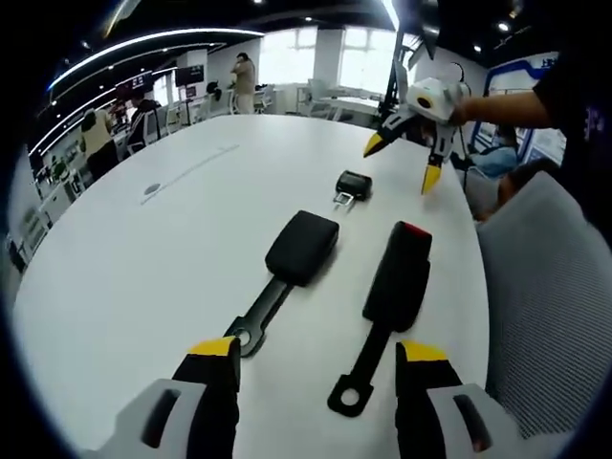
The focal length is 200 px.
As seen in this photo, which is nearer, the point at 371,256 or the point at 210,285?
the point at 210,285

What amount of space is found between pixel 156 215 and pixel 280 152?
29.0cm

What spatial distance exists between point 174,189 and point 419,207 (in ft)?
1.45

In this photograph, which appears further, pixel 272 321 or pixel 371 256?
pixel 371 256

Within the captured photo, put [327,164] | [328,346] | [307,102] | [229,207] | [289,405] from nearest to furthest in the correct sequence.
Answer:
[289,405]
[328,346]
[229,207]
[327,164]
[307,102]

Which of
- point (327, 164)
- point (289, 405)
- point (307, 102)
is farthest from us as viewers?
point (307, 102)

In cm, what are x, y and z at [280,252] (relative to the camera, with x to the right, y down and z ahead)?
(-3.2, 0.8, 18.6)

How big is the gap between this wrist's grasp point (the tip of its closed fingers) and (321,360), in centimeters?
4.5

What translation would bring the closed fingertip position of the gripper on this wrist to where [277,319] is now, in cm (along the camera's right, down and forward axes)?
(-3.6, 0.8, 5.1)

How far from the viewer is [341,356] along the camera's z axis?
0.480ft

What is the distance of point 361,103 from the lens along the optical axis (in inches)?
66.46

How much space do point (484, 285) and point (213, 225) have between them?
1.226 ft

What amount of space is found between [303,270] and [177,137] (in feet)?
2.66

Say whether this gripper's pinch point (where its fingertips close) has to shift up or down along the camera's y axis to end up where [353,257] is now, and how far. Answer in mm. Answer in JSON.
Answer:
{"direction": "up", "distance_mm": 44}

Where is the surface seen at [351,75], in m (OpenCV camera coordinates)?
(0.738, -3.411, 2.962)

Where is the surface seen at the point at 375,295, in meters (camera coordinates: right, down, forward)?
(0.051, 0.043, 0.161)

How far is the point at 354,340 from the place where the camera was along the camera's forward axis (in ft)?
0.51

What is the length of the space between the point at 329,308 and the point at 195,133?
30.95 inches

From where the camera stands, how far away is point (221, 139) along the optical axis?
502 millimetres

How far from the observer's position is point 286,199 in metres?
0.29

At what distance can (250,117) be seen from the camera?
2.386 feet

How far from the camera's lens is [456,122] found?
0.752ft

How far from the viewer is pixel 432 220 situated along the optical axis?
280 mm

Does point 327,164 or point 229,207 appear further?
point 327,164

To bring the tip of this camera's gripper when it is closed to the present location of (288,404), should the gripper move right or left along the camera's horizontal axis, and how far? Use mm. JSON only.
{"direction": "left", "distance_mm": 24}

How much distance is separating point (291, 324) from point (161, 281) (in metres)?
0.16

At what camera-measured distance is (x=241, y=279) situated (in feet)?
0.63
